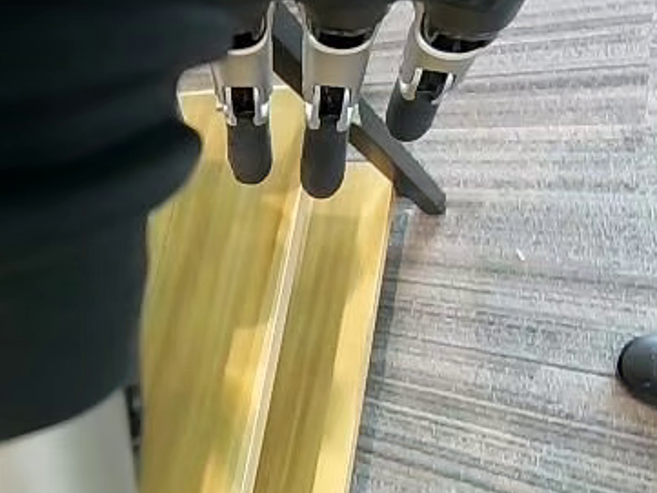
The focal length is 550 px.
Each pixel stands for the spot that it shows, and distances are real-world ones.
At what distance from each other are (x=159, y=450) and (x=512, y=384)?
33.3cm

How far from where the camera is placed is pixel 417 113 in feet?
0.50

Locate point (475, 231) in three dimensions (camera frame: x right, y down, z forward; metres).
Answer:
(0.150, -0.016, 0.578)

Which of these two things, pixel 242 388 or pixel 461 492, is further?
pixel 461 492

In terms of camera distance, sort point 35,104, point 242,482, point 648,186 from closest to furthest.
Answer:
point 35,104
point 242,482
point 648,186

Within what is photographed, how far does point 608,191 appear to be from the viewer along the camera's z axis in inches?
20.91

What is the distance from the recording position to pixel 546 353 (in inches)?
21.03

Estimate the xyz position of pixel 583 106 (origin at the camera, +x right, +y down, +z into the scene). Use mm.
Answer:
(250, -140, 551)

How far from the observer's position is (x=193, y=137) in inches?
2.35

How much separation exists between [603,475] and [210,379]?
354mm

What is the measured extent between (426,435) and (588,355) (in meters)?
0.17

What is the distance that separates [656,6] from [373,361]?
451mm

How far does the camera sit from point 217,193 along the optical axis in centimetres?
38.2

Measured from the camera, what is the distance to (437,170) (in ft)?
1.99

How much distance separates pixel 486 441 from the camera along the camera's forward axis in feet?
1.79

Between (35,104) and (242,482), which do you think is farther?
(242,482)

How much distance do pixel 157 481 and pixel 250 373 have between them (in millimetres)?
90

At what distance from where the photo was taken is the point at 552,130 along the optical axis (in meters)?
0.56

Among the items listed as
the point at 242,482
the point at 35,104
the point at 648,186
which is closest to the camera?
the point at 35,104

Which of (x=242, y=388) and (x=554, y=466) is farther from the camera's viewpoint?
(x=554, y=466)

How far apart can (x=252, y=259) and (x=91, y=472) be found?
30.8cm

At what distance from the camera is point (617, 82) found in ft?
1.77

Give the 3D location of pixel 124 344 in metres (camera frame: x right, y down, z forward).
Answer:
(-0.023, 0.011, 0.062)
